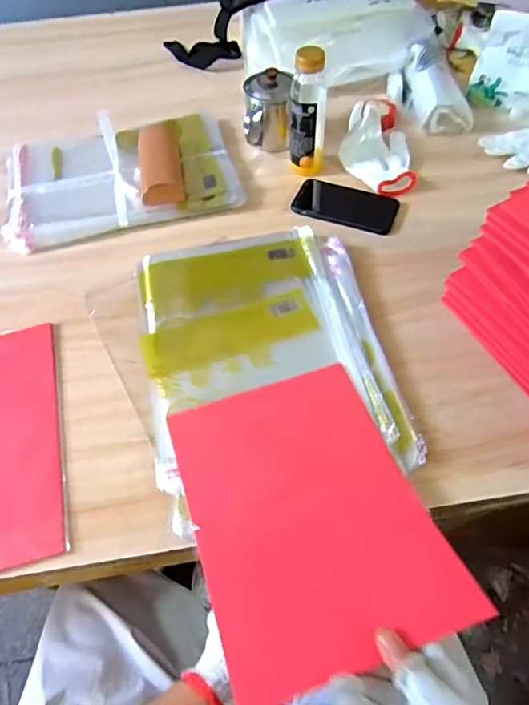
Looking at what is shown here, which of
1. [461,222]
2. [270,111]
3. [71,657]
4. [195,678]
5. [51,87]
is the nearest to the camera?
[195,678]

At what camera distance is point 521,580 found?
1.133 metres

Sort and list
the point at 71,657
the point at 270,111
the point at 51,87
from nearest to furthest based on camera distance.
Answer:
the point at 71,657
the point at 270,111
the point at 51,87

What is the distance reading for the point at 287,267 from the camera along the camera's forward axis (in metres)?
0.680

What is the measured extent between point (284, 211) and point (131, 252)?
232 millimetres

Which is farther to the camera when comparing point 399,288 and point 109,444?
point 399,288

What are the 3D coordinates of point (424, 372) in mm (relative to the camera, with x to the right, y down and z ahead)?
(186, 23, 601)

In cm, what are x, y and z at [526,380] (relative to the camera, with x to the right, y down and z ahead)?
(29.1, 3.2, 57.2)

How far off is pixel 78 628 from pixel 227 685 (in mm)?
237

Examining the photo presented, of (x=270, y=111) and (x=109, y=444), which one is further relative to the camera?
(x=270, y=111)

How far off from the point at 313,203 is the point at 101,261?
36.6cm

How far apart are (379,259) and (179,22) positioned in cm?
73.4

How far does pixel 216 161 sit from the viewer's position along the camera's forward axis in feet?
2.656

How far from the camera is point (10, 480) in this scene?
0.542 meters

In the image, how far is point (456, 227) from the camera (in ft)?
2.372

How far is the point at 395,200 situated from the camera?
765 millimetres

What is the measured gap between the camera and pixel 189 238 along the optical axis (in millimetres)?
745

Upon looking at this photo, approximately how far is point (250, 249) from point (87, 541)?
0.413 metres

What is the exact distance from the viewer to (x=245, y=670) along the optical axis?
15.44 inches

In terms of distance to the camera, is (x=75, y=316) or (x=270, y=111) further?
(x=270, y=111)

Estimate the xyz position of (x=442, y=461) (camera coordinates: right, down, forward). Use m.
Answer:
(0.186, 0.114, 0.542)

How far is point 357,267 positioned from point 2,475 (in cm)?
49.4

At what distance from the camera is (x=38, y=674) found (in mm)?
522
